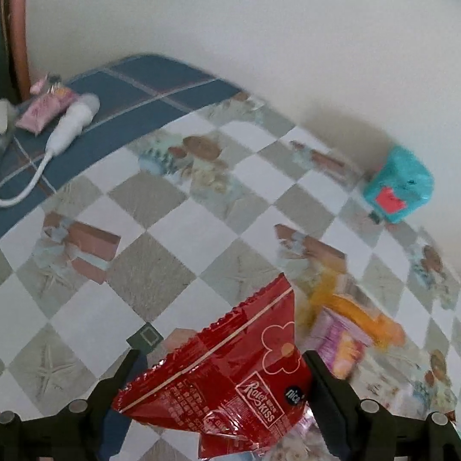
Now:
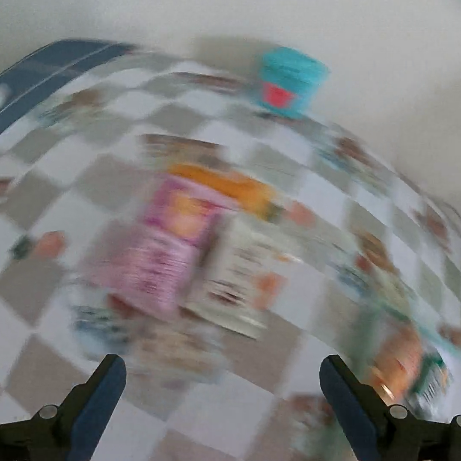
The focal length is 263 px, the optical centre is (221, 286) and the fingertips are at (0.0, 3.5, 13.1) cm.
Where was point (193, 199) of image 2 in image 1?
[350, 341]
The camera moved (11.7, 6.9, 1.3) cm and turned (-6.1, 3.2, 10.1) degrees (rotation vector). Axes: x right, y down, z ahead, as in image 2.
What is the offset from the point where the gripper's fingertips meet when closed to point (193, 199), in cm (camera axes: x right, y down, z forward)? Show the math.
In image 1: (350, 341)
Lens distortion: too large to triangulate
Depth ≈ 18.3 cm
Right of the camera ≈ -2.0 cm
Down from the camera ≈ -6.3 cm
Offset = (right, down, depth) - fingertips = (-2.0, -6.3, 18.3) - (0.0, 3.5, 13.1) = (-2.0, -9.8, 5.2) cm
Between the fingers? no
